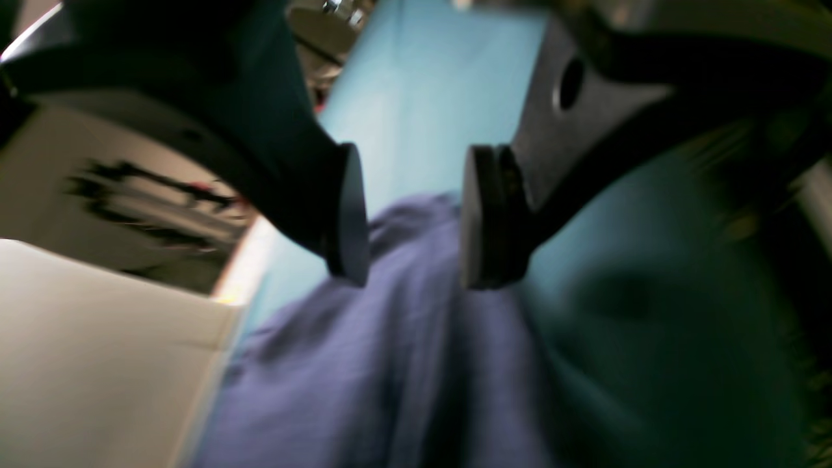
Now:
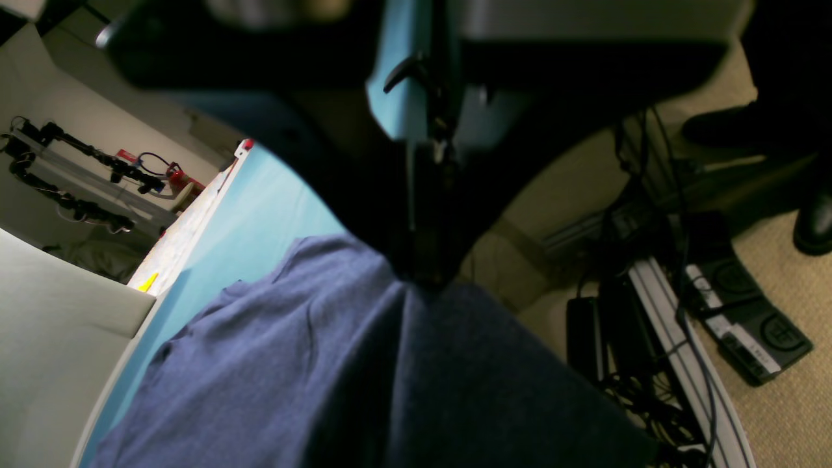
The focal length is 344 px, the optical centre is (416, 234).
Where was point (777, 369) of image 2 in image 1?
out of view
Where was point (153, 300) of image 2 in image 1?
[239, 310]
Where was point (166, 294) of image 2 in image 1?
[251, 300]
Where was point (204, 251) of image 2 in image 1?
[279, 251]
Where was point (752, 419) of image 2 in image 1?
out of view
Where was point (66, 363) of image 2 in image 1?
[160, 388]
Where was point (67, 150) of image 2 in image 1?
[143, 184]
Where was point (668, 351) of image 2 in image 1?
out of view
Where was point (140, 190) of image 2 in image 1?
[215, 210]
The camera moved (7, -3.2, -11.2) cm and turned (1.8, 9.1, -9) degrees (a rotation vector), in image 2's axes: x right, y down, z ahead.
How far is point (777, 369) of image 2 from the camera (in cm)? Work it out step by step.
Match in image 1: out of view, so can't triangulate
Estimated depth ~ 56.1 cm
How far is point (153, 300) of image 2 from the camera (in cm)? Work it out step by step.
Match in image 1: (239, 310)
Lens distortion: small
Corrected for the turn = (239, 310) rotated by (-1.8, -9.1, 9) degrees = (149, 294)
Parallax in y = 294 - 300 = -6 px, too small to triangulate
Estimated depth ~ 80.7 cm
